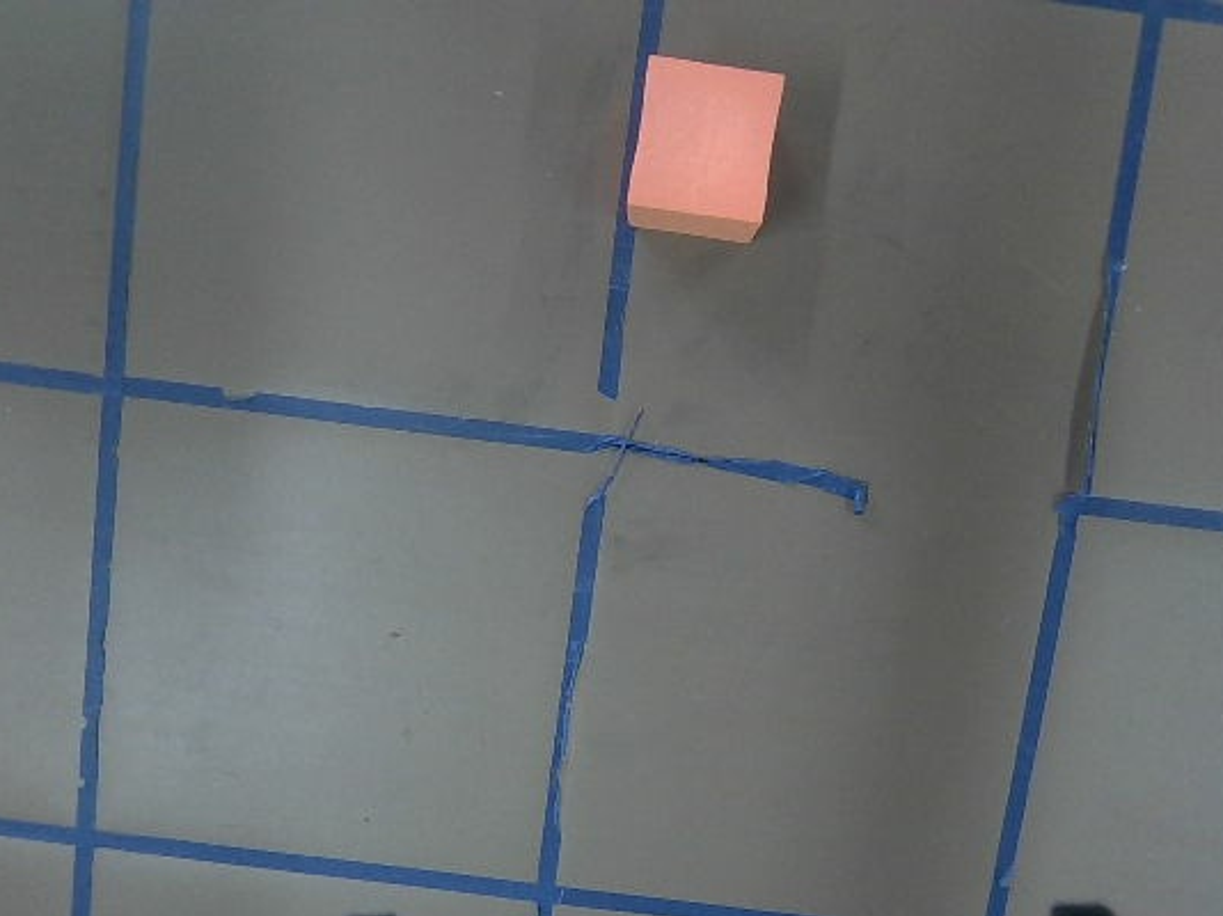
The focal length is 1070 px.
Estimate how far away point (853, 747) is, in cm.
55.7
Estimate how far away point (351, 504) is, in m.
0.542
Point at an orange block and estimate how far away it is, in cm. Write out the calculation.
Position in the image: (708, 120)
Opposite edges: (692, 235), (717, 65)
Size in the image = sqrt((717 - 692)**2 + (235 - 65)**2) = 172 px
True size ~ 7.3 cm
Depth = focal length * true size / size in the image = 1070 * 7.3 / 172 = 45.4 cm
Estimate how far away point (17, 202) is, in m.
0.520
